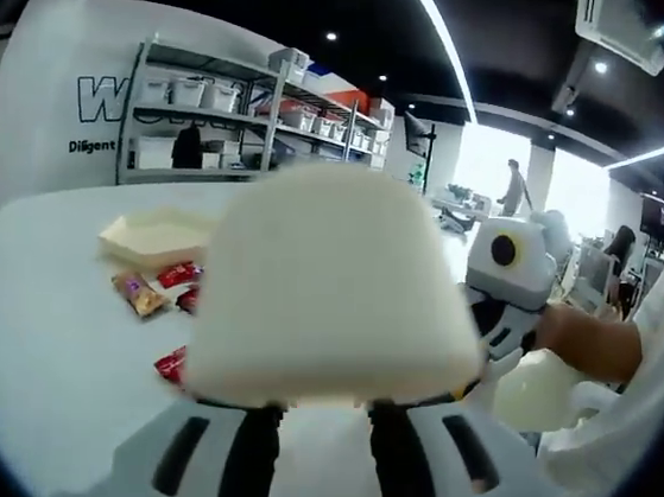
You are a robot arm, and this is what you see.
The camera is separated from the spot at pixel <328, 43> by 9.1 feet.
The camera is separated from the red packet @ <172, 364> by 0.5 feet.
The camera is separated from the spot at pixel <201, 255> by 1.0 feet.
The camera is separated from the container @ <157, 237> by 1.1 feet.
